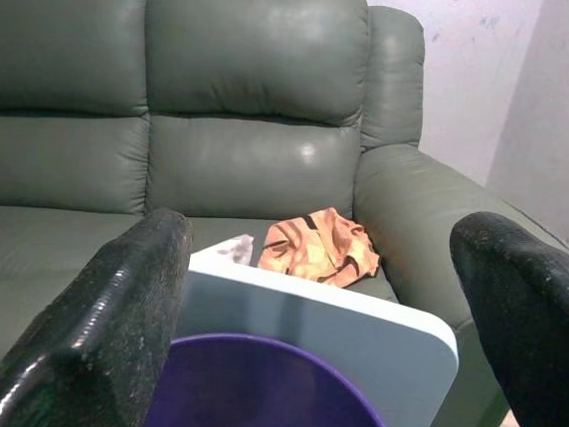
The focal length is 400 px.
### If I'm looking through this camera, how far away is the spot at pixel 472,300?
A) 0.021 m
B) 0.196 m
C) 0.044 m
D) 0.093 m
D) 0.093 m

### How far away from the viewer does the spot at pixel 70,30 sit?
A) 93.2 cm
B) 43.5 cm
A) 93.2 cm

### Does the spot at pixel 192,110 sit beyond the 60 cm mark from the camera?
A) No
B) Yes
B) Yes

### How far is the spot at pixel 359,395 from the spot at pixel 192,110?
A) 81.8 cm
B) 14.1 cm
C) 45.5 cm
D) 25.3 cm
A) 81.8 cm

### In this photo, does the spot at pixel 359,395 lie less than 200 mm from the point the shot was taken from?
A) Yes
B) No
B) No

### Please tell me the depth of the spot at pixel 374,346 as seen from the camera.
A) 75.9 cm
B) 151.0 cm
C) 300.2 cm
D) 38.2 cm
D) 38.2 cm

